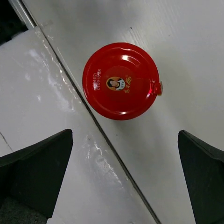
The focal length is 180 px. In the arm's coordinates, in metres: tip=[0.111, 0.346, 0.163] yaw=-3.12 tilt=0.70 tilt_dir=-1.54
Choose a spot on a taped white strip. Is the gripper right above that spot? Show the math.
Taped white strip: at (48, 117)
Spot straight below the gripper: (129, 106)
Gap right in the picture ≈ -0.129 m
Gap up in the picture ≈ -0.017 m
Picture right, in the arm's axes = (cos(yaw), sin(yaw)) = (cos(-3.12), sin(-3.12)) = (-1.000, -0.022)
Picture up, in the arm's axes = (-sin(yaw), cos(yaw)) = (0.022, -1.000)
Move = gap right * picture right + gap up * picture up = -0.129 * (-1.000, -0.022) + (-0.017) * (0.022, -1.000) = (0.129, 0.020) m
Goal = tip + move = (0.111, 0.346) + (0.129, 0.020) = (0.240, 0.366) m
Length of the move = sqrt(0.129^2 + 0.020^2) = 0.131 m
Lined up (within 0.02 m)? 0.131 >= 0.02, so no
